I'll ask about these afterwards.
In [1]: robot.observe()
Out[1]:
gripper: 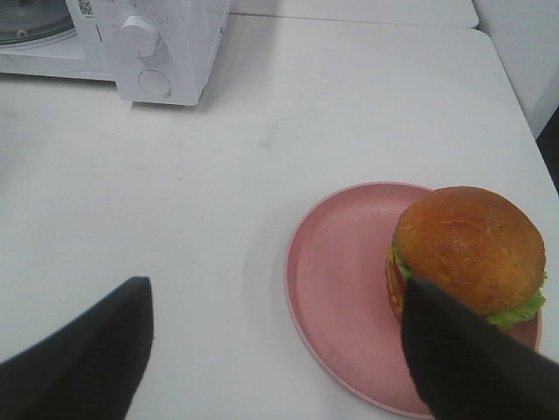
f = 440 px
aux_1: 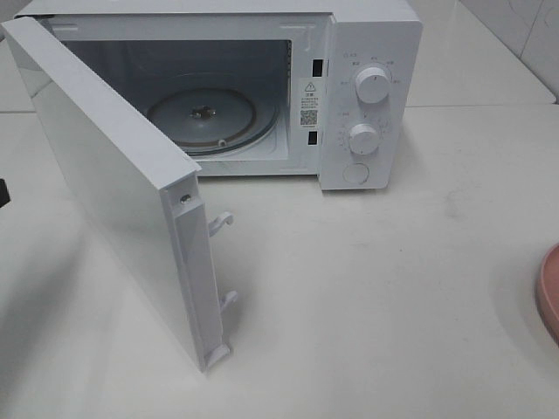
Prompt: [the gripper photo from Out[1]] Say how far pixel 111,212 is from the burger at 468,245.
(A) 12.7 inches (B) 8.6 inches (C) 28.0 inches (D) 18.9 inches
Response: A

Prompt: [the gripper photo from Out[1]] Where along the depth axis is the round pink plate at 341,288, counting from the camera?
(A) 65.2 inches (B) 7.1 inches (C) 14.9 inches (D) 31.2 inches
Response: C

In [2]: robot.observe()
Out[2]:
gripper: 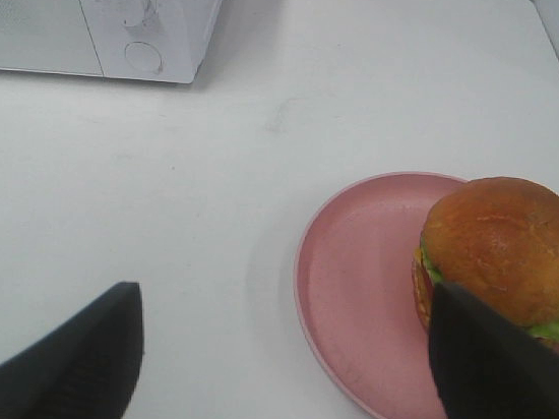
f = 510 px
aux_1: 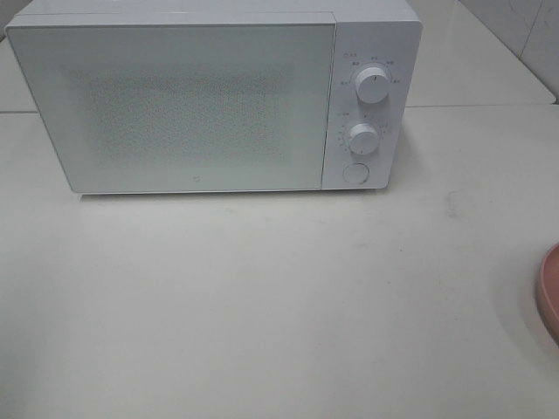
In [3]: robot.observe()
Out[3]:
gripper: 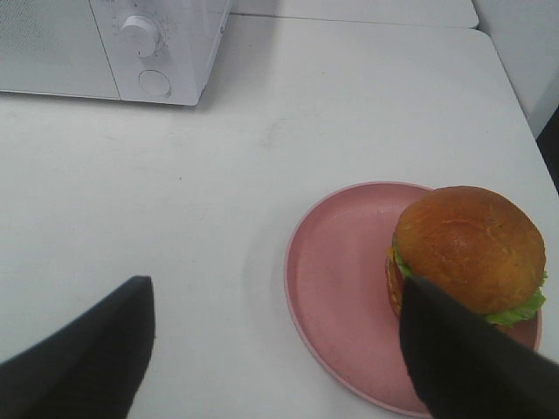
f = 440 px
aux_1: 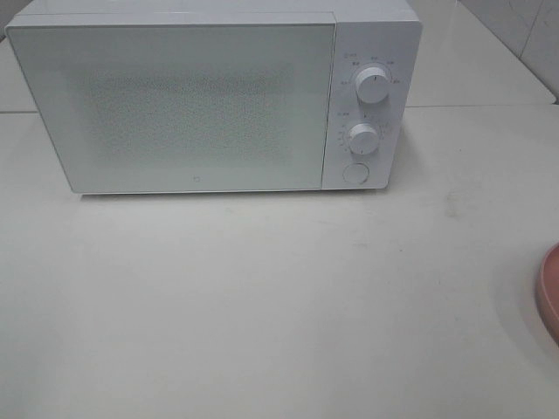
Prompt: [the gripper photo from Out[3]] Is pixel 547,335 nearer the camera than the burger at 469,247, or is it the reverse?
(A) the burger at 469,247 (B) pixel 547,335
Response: A

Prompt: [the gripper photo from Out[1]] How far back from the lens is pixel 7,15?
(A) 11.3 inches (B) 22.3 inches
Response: B

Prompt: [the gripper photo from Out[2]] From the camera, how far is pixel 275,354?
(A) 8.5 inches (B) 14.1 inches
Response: B

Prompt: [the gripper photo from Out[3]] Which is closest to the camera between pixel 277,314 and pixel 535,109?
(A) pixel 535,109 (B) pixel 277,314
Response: B

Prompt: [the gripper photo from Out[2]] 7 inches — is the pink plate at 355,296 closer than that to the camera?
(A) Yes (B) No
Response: B

